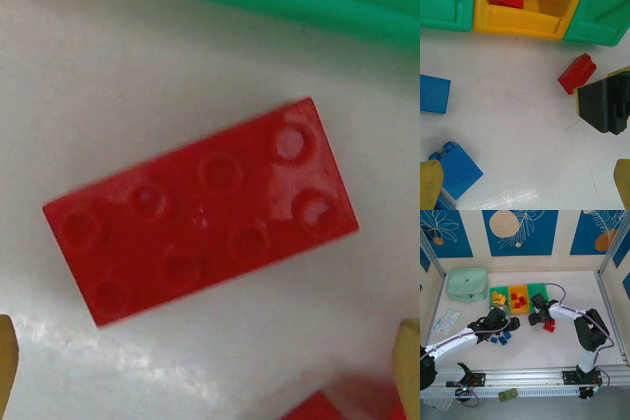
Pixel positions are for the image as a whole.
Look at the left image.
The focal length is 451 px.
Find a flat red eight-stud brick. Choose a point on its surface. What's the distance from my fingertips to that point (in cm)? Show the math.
Where the fingertips would meet: pixel (207, 339), depth ≈ 9.4 cm
Flat red eight-stud brick: pixel (199, 207), depth ≈ 9.7 cm
Ahead = object depth - fingertip depth = 9.7 - 9.4 = 0.3 cm
Right of the fingertips ≈ -0.2 cm
Down from the fingertips ≈ -2.7 cm
Total distance = √(ahead² + right² + down²) = √(0.3² + (-0.2)² + (-2.7)²) = 2.7 cm
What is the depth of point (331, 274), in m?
0.119
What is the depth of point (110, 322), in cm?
10.2
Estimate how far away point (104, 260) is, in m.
0.100
